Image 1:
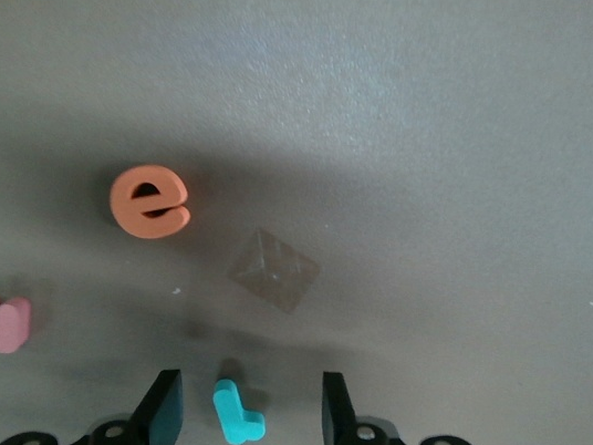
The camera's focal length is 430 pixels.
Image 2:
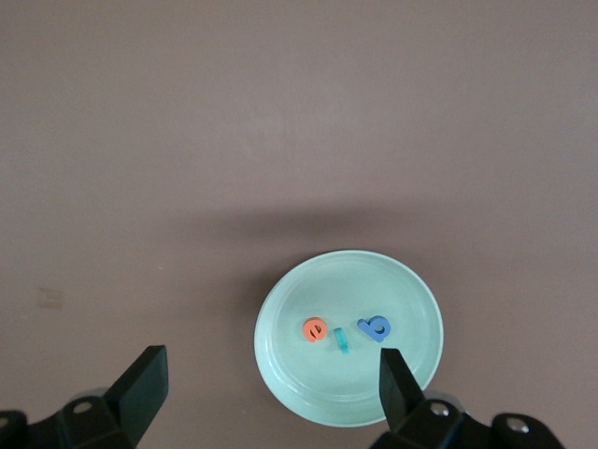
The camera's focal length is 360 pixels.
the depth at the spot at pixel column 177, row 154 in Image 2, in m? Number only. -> 0.367
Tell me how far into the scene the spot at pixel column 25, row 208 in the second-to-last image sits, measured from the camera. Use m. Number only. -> 0.151
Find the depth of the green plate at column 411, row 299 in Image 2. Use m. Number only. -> 0.381
